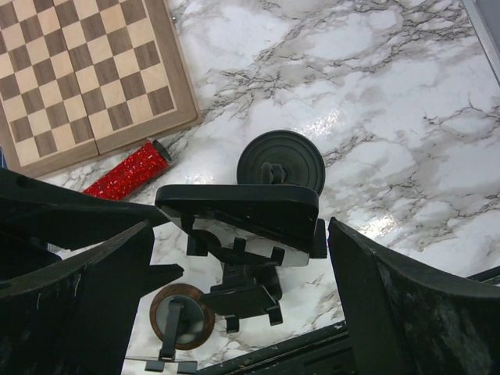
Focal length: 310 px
Would a gripper starting at the left edge of the image have more or less risk of hitting the red glitter tube than one at the right edge?
more
Picture this frame reflected across its vertical center line. On which side of the phone, left or right, does the red glitter tube land?
right
Of the two upright gridlines in a rule-of-thirds overlay, which one, right or left, is more distant from the wooden chessboard located at (86, 70)?
right
With pixel x increasing to the right, is the image centre's x minus the wooden chessboard located at (86, 70)'s x-coordinate positive or negative?
positive
